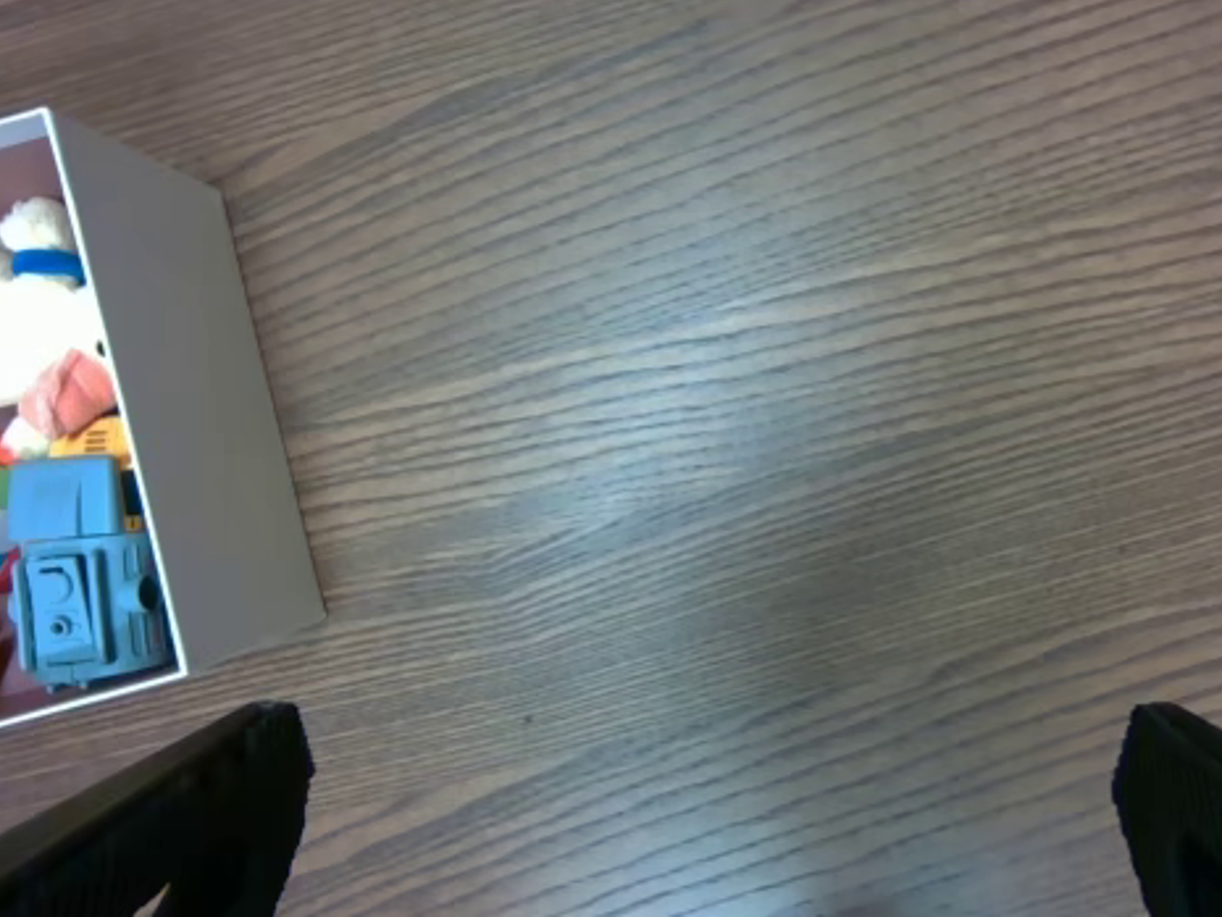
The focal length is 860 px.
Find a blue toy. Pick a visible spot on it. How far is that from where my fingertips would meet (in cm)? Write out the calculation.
Where the fingertips would meet: pixel (697, 753), depth ≈ 9.5 cm
Blue toy: pixel (85, 574), depth ≈ 29.3 cm
Ahead = object depth - fingertip depth = 29.3 - 9.5 = 19.8 cm
Right of the fingertips ≈ -21.3 cm
Down from the fingertips ≈ 1.2 cm
Straight-line distance = √(ahead² + right² + down²) = √(19.8² + (-21.3)² + 1.2²) = 29.1 cm
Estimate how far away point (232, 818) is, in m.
0.082
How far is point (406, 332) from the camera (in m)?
0.360
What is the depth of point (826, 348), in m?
0.351
